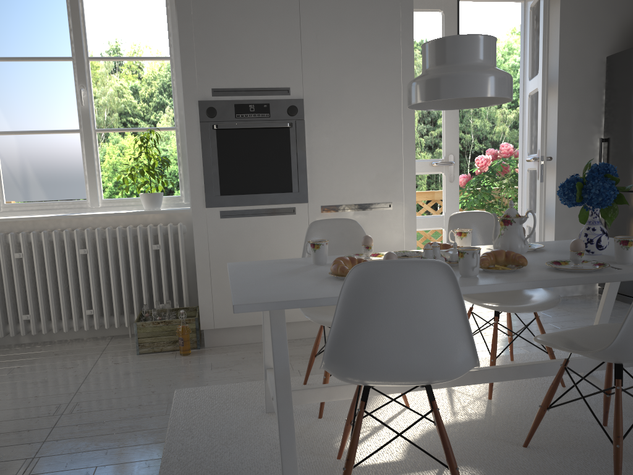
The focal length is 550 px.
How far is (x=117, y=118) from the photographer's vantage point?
11.2 metres

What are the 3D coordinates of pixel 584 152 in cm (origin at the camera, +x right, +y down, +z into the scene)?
(203, -81, 416)

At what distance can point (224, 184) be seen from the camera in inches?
126

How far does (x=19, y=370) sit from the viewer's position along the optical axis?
10.1 feet

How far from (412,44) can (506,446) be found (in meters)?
2.36

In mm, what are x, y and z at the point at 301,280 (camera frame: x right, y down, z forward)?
(-52, 74, 1872)

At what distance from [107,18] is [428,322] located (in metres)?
11.6

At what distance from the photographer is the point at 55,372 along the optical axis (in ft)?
9.93

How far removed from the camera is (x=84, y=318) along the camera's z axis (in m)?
3.52

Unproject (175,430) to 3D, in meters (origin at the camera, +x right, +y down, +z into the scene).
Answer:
(-0.58, 0.70, 2.25)

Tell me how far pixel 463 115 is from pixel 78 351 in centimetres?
1148

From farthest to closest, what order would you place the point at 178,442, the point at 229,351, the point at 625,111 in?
the point at 625,111, the point at 229,351, the point at 178,442

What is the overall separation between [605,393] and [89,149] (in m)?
3.31

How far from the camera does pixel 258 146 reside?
10.6 feet

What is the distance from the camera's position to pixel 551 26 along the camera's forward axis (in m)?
4.08

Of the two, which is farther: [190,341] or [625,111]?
[625,111]

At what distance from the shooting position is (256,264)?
2.26 m

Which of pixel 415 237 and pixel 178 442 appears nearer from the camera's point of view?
pixel 178 442

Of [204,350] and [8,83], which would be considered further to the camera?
[8,83]

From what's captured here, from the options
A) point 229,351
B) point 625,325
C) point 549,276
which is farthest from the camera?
point 229,351

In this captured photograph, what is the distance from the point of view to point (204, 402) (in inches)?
98.8

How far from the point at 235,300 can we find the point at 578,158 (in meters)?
3.51

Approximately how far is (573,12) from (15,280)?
168 inches
